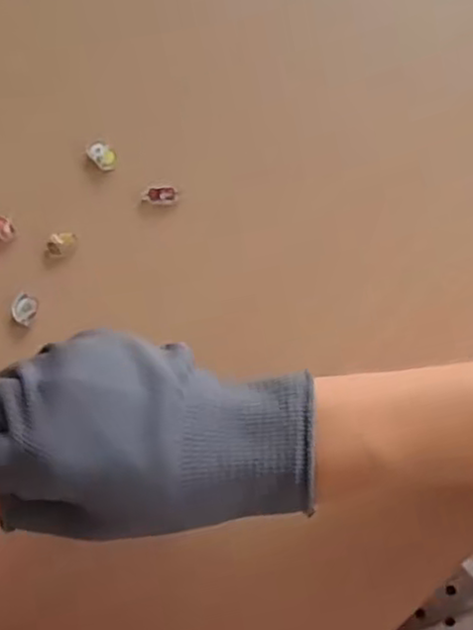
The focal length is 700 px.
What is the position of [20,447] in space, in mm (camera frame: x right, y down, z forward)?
(-73, 46, 242)

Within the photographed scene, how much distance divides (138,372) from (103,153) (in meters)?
0.153

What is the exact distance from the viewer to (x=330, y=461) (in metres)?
0.260

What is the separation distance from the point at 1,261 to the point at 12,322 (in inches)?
1.29

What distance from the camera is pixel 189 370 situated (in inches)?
10.86

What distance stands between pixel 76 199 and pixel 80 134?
38mm

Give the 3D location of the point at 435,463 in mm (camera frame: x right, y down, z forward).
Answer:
(76, 57, 261)

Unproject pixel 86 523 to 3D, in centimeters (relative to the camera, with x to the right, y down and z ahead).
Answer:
(-5.6, 7.9, 26.2)

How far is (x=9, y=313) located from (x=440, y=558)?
0.775 feet

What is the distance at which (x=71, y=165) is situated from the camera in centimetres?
37.6

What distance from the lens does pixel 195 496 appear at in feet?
0.854

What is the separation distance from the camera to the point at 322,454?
26.0cm

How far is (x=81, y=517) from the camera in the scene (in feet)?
0.852

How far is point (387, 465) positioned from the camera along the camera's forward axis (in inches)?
10.21

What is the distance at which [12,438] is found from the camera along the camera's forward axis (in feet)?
0.802

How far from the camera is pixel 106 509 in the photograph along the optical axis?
257mm
